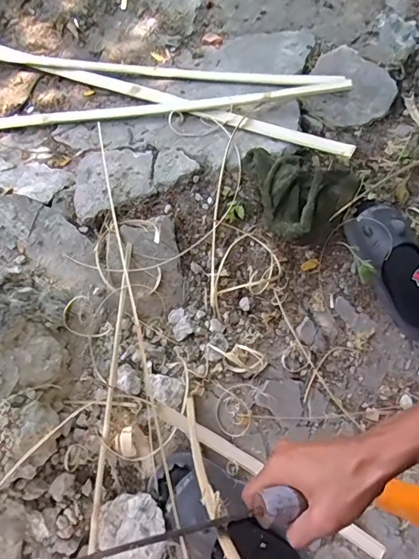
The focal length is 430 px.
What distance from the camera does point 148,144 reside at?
3.071ft

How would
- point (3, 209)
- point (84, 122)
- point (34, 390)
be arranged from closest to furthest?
point (34, 390)
point (3, 209)
point (84, 122)

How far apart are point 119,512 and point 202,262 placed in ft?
1.471

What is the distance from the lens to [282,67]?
1.056 metres

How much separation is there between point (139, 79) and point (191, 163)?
335 mm

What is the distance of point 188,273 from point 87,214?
0.224 metres

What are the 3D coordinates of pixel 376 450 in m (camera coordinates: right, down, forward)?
(0.151, 0.154, 0.392)

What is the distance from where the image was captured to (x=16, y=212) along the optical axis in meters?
0.814

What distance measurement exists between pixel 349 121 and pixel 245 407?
26.42 inches

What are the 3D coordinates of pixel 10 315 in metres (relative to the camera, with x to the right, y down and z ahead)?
(-0.320, 0.058, 0.702)

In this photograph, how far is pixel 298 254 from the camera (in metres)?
0.859

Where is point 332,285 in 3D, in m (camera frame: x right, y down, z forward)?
(0.244, 0.012, 0.858)

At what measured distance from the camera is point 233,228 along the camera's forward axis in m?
0.855

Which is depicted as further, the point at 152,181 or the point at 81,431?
the point at 152,181

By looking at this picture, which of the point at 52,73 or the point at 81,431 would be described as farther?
the point at 52,73

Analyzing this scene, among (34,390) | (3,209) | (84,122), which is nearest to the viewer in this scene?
(34,390)

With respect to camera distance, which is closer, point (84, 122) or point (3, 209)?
point (3, 209)

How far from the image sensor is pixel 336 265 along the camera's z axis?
87.1 cm

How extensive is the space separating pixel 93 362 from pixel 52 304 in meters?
0.126

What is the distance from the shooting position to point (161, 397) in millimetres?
759

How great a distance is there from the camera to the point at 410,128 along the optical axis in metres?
0.975

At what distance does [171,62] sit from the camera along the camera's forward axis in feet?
3.647

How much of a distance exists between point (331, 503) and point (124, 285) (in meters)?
0.514
